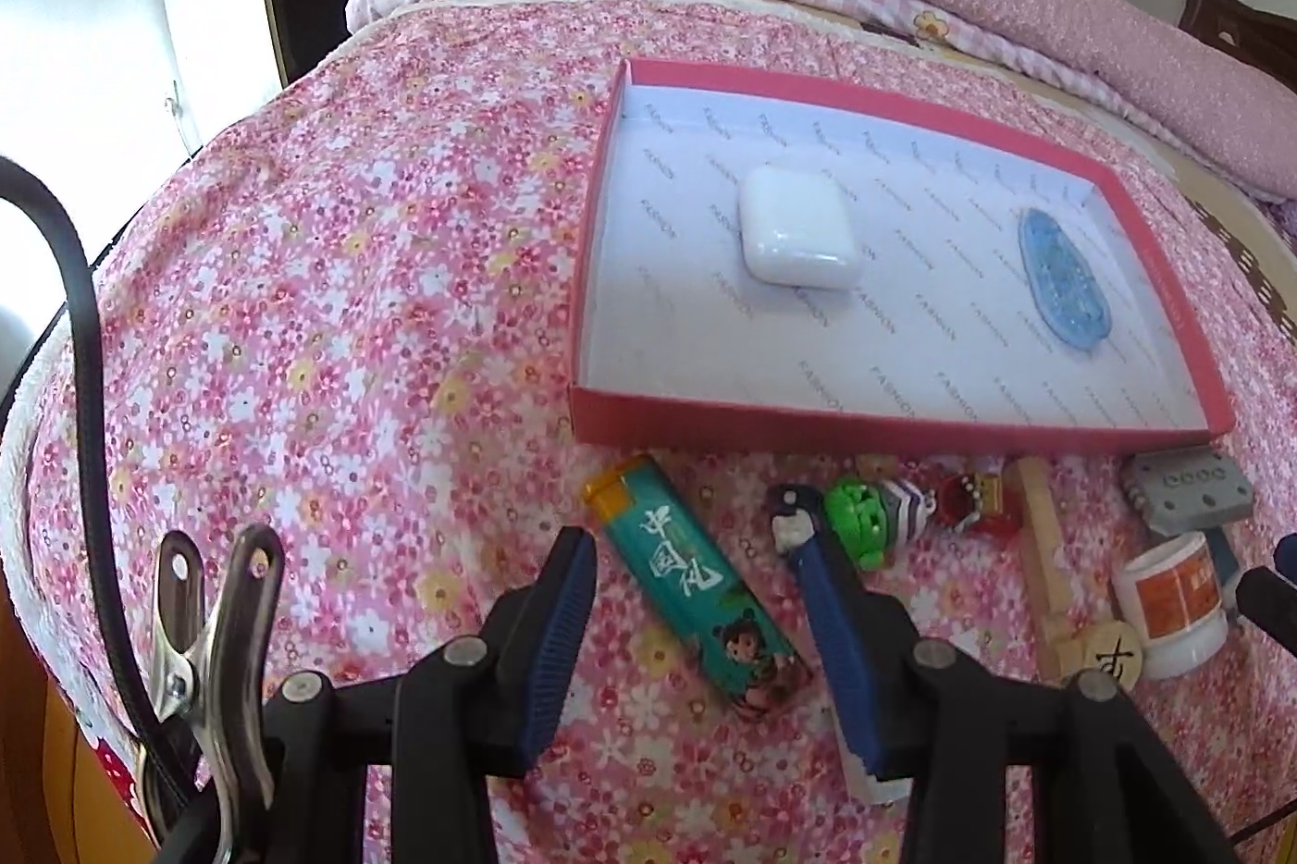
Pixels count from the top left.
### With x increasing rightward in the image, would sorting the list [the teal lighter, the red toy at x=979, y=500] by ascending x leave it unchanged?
yes

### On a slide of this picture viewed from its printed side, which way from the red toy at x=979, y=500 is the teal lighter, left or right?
left

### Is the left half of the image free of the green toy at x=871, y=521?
yes

